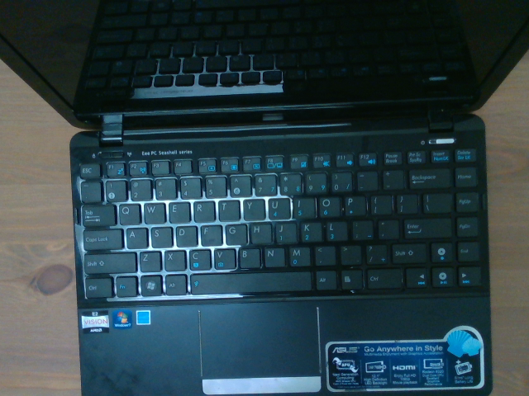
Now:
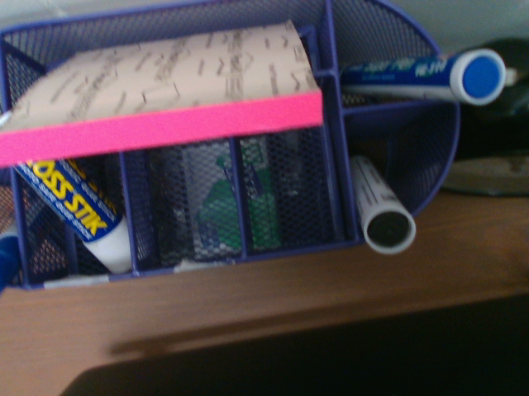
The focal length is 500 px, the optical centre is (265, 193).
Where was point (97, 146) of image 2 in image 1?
out of view
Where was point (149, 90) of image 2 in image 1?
out of view
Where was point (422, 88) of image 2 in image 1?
out of view
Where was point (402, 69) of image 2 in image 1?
out of view
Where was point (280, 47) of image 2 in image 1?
out of view
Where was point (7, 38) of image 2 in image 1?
out of view
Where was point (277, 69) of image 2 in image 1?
out of view
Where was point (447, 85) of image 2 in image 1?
out of view
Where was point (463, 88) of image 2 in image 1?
out of view
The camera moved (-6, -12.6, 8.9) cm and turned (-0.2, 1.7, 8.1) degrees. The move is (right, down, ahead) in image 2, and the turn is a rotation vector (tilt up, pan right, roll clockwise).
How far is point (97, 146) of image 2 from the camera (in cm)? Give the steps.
Same point in image 1: out of view, so can't triangulate
Estimated depth ≈ 17.1 cm
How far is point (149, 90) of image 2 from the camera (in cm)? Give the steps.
Same point in image 1: out of view, so can't triangulate
Estimated depth ≈ 19.2 cm
